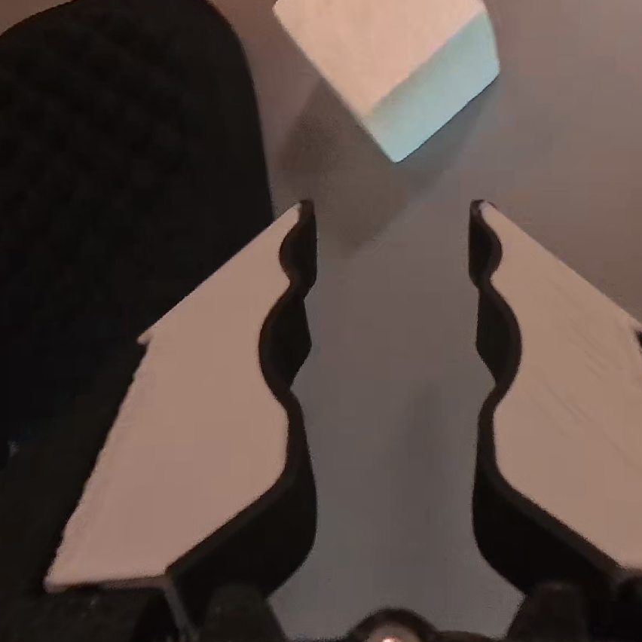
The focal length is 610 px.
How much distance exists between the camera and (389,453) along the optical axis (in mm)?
217

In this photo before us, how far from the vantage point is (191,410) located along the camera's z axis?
0.085m

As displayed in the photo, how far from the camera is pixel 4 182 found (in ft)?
0.835

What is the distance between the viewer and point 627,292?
18.9 centimetres
